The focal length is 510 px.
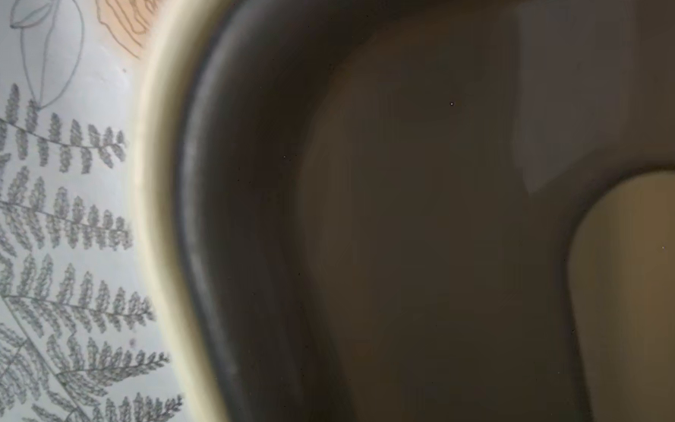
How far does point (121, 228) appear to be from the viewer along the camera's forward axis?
0.478ft

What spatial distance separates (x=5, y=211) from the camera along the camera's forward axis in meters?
0.15

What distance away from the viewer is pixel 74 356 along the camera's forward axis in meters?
0.16

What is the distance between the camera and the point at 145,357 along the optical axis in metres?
0.15

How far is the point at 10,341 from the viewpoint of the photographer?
0.16m

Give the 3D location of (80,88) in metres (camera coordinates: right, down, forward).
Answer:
(-0.061, -0.027, 0.141)

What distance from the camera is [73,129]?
0.471 ft

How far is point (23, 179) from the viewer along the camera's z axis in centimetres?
14.9

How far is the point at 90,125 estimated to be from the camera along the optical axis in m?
0.14

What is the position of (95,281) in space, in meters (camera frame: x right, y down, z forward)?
(-0.062, 0.018, 0.150)

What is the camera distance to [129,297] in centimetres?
14.9
